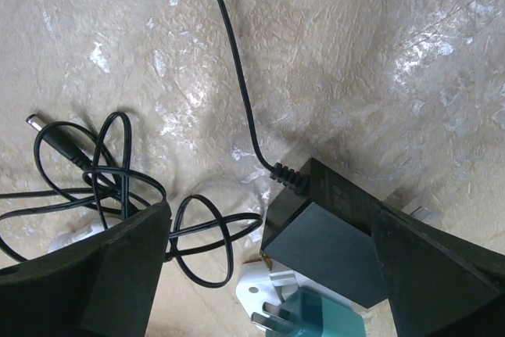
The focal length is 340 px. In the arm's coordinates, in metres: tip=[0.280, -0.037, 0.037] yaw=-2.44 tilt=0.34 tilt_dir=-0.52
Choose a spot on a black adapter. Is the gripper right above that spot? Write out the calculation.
Black adapter: at (317, 239)
Going straight down, the gripper lands at: (275, 187)
Offset right in the image ≈ 0.021 m
Offset up in the image ≈ -0.012 m
Image right, in the arm's axes = (cos(yaw), sin(yaw)) = (cos(-2.44), sin(-2.44)) = (-0.764, -0.645)
Image up, in the arm's axes = (-sin(yaw), cos(yaw)) = (0.645, -0.764)
Move = offset right × image right + offset up × image up = 0.021 × (-0.764, -0.645) + (-0.012) × (0.645, -0.764) = (-0.024, -0.004) m
Goal = tip + move = (0.280, -0.037) + (-0.024, -0.004) = (0.256, -0.041) m
Length of the move = √((-0.024)² + (-0.004)²) = 0.024 m
Lined up (within 0.02 m)? 0.024 ≥ 0.02, so no
